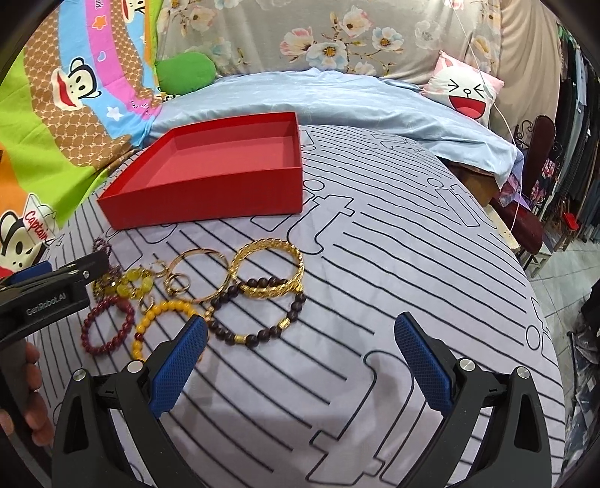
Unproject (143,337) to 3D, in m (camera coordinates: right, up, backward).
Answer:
(-0.122, -0.066, -0.141)

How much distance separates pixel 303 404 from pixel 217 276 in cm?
11.9

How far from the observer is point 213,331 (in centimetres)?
14.8

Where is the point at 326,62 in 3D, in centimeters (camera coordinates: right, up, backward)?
(13.9, 103.1, -94.2)

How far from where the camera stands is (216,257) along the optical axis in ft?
0.642

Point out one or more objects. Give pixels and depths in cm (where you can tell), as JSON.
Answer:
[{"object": "empty red box", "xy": [210, 191], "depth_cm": 20.1}, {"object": "cat cushion", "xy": [465, 89], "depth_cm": 67.5}, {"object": "red bead bracelet", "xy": [107, 324]}, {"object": "striped grey sheet", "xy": [394, 262], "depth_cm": 18.7}, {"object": "dark bead bracelet", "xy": [255, 311]}]

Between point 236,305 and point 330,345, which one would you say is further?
point 236,305

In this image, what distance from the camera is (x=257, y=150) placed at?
1.128ft

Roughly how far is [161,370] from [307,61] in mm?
1390

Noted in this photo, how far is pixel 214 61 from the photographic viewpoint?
0.892 m

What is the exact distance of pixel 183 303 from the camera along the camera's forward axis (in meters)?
0.160

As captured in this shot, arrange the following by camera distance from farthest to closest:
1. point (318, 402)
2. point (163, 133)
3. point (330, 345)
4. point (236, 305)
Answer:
1. point (163, 133)
2. point (236, 305)
3. point (330, 345)
4. point (318, 402)

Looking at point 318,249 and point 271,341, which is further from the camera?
point 318,249

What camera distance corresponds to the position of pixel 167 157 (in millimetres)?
350

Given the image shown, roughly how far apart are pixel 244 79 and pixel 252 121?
87.7cm

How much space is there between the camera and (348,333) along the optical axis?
0.483 feet

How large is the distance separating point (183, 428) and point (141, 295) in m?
0.117

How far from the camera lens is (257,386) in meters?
0.124
